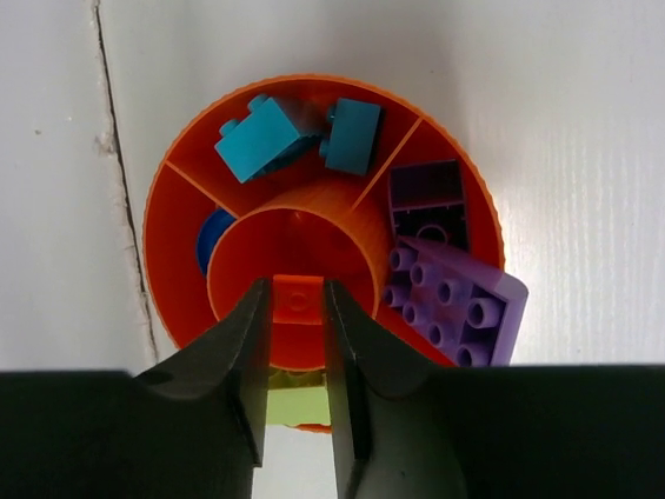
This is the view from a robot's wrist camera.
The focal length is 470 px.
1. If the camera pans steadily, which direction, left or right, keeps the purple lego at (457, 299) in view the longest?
Right.
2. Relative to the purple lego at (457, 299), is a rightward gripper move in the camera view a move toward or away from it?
Toward.
